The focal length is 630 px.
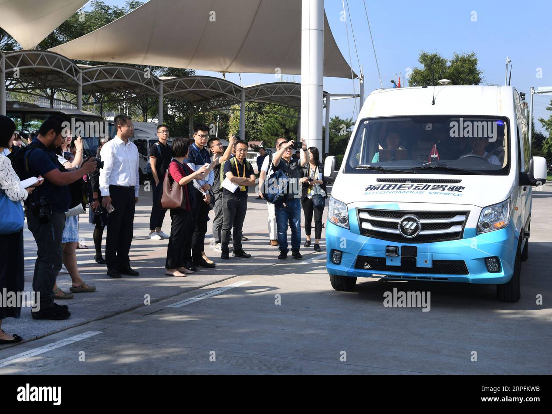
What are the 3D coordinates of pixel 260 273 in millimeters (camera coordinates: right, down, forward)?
(-221, 967, 9118)

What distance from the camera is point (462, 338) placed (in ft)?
18.8

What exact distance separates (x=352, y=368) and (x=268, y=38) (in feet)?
110

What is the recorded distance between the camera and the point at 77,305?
688cm

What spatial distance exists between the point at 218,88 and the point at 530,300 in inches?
1328

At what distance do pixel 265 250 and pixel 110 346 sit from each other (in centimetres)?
618

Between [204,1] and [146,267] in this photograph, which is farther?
[204,1]

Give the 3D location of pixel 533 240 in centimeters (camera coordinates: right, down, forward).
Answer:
(547, 71, 1338)

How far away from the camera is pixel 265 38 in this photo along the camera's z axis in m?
36.4

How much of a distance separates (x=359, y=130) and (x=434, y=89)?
1.21 metres

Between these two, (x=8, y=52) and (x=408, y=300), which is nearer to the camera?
(x=408, y=300)

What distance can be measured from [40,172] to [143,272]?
3.22 meters

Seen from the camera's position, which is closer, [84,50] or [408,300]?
[408,300]

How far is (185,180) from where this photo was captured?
8489mm

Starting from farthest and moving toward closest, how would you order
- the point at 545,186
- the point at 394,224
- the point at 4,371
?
the point at 545,186, the point at 394,224, the point at 4,371

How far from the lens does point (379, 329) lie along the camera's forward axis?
6012mm

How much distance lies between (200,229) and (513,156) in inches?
179

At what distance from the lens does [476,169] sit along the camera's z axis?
7347mm

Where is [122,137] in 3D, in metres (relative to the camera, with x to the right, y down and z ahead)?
(-2.07, -0.94, 8.49)

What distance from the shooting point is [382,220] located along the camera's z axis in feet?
22.5

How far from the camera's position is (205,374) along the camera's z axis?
463 cm

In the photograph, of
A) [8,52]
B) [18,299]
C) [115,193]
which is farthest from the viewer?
[8,52]

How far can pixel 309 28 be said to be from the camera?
16.6 metres
